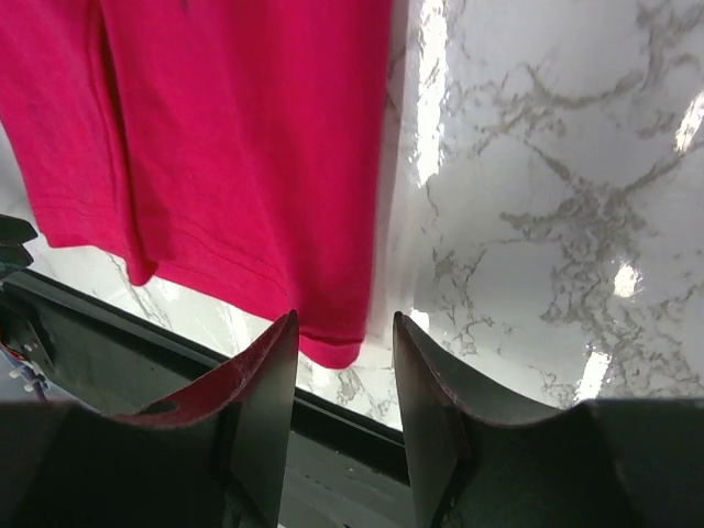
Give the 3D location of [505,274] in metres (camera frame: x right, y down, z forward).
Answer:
(0.047, 0.003, 0.130)

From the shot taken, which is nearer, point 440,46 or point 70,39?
point 440,46

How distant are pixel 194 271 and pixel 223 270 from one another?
0.020 metres

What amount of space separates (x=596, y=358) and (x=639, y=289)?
0.027 m

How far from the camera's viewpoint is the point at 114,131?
0.173 meters

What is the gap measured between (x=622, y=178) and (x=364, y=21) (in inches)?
2.92

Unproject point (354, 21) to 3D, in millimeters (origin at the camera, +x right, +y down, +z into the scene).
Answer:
(1, -62, 108)

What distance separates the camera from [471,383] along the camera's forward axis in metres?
0.087

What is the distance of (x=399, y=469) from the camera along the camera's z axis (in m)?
0.211

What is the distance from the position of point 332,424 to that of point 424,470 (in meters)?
0.143

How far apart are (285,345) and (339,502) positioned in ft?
0.593

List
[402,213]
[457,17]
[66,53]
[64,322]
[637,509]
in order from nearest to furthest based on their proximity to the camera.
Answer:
[637,509]
[457,17]
[402,213]
[66,53]
[64,322]

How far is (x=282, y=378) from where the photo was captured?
0.361ft

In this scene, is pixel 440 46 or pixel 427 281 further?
pixel 427 281

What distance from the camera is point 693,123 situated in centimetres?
9.1

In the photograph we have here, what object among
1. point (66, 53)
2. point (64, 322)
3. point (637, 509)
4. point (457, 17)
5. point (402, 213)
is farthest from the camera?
point (64, 322)

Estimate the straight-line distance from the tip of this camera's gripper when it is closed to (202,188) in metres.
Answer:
0.081

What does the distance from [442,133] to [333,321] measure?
0.075m

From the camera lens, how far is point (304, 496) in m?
0.274

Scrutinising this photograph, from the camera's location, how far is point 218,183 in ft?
0.552

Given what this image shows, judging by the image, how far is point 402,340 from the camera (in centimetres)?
12.7

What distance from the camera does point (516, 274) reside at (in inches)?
5.06

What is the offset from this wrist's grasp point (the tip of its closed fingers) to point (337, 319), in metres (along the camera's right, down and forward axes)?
(-0.003, -0.001, 0.007)

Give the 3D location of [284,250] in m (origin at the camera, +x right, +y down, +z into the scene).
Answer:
(-0.023, -0.005, 0.151)

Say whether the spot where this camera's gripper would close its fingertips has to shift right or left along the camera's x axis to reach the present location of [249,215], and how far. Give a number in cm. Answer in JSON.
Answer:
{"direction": "left", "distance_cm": 3.8}

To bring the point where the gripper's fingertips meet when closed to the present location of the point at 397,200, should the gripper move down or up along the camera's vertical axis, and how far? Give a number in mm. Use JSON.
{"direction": "up", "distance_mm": 41}

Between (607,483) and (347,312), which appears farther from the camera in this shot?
(347,312)
